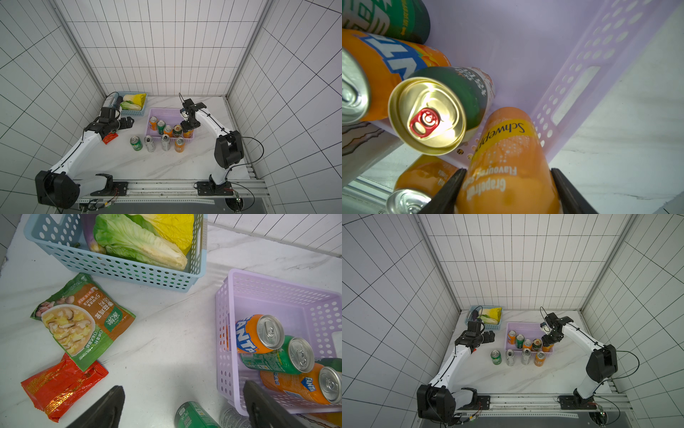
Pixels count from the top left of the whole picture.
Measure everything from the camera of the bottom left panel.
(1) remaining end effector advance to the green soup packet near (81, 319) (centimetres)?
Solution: 13.9 cm
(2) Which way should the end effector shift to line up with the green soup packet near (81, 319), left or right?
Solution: Left
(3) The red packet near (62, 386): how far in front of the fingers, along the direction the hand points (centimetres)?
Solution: 6.8 cm
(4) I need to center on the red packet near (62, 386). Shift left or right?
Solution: Left
